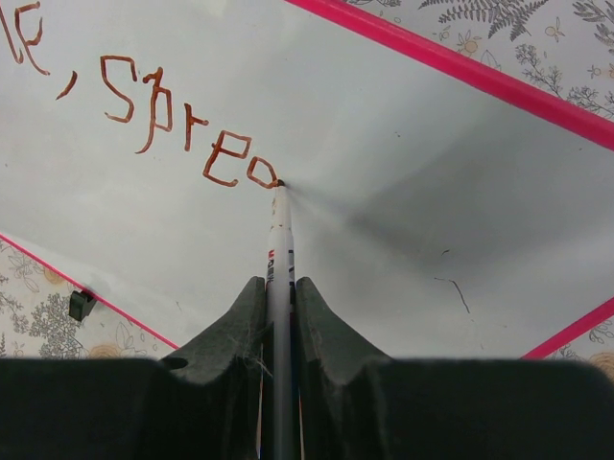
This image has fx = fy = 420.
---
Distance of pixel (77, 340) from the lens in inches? 15.1 in
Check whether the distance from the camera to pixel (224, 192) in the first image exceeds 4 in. yes
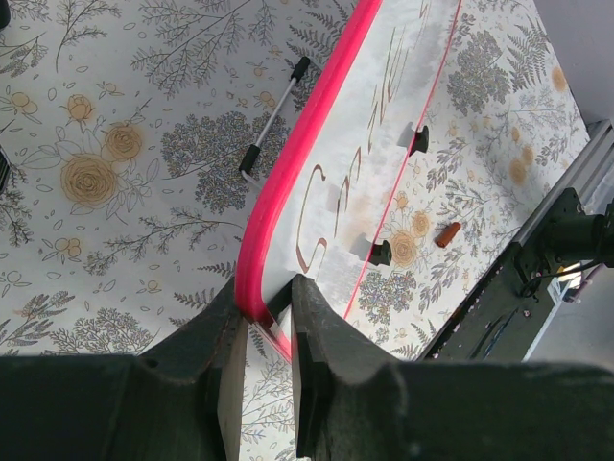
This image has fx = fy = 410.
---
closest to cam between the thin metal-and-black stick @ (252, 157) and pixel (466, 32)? the thin metal-and-black stick @ (252, 157)
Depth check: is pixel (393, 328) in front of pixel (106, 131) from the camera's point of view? no
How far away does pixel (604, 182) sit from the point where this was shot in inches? 29.7 in
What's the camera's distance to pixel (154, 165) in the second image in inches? 12.9 in
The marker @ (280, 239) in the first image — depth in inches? 6.1 in
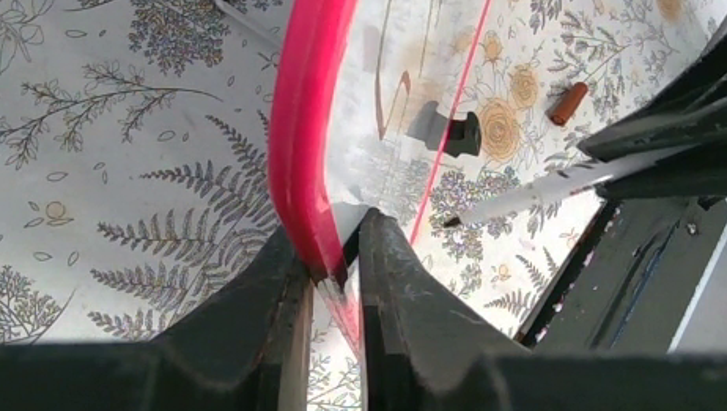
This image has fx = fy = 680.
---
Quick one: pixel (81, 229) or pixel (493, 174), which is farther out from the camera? pixel (493, 174)
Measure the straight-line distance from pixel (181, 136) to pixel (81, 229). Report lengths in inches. 2.4 in
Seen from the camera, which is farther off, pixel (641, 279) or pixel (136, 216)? pixel (641, 279)
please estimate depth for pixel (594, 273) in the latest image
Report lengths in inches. 19.7 in
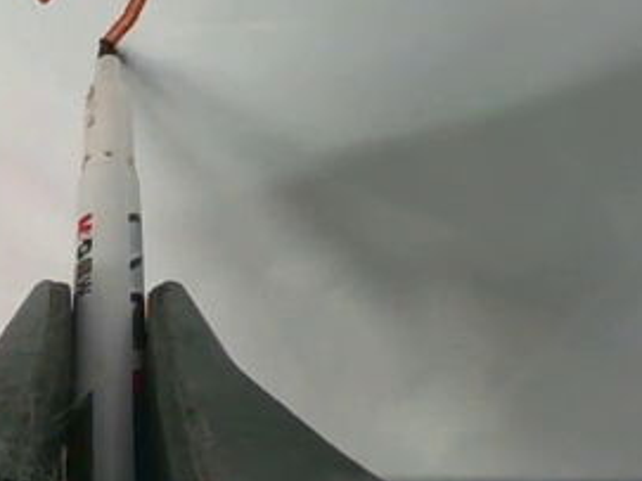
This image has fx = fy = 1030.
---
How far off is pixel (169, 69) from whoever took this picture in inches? 6.8 in
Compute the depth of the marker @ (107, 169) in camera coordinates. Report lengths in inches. 6.1 in
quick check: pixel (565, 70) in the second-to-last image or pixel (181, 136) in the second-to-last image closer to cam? pixel (181, 136) in the second-to-last image
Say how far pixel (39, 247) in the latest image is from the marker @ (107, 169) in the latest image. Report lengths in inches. 3.2 in
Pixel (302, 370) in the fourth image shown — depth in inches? 8.1 in
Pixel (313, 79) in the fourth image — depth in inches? 6.3 in
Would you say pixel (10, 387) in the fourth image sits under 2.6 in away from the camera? no
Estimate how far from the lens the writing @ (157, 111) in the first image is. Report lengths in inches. 7.5 in
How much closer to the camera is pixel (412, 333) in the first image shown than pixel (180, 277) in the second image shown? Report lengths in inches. 4.6 in
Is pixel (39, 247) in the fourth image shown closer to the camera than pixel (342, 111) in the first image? no
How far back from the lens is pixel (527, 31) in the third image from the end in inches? 26.1 in
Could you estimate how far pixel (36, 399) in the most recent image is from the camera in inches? 3.8 in
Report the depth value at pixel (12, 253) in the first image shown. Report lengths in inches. 15.6 in
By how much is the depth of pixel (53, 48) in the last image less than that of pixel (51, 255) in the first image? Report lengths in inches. 6.0 in
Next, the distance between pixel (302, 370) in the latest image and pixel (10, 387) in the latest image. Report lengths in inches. 4.3 in
